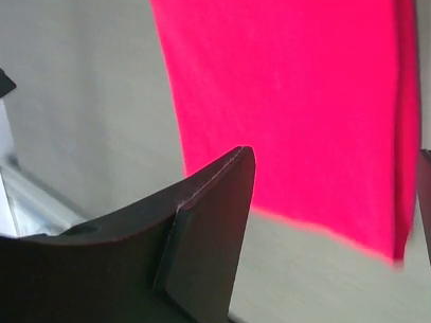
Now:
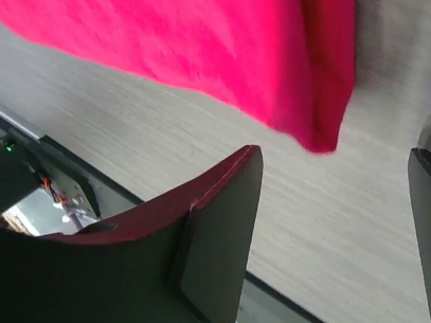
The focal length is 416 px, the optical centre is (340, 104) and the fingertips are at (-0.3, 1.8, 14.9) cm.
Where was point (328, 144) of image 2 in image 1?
[400, 258]
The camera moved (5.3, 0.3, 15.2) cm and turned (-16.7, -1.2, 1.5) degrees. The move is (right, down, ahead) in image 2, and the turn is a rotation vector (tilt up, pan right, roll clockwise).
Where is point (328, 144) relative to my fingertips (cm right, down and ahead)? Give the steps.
Match in image 1: (400, 258)
Lens distortion: small
Without the rotation = (400, 258) rotated by (16.7, 1.2, -1.5) degrees = (407, 129)
Disparity in x = 407 - 328 = 79 px
Pixels from centre = 407 - 340 = 67 px
Depth = (focal length * move right - pixels from centre * move ahead) / disparity = (416 * 5.3 - 67 * 15.2) / 79 = (2204.8 - 1018.4) / 79 = 1186.4 / 79 = 15.0 cm
Right of the camera = (x - centre x) * depth / focal length = (328 - 340) * 15.0 / 416 = -0.4 cm
Down from the camera = (y - centre y) * depth / focal length = (144 - 104) * 15.0 / 416 = 1.4 cm
Offset = (right, down, depth) - fingertips = (-0.4, 1.4, 15.0) - (-0.3, 1.8, 14.9) = (-0.1, -0.4, 0.1) cm
Between the fingers? yes
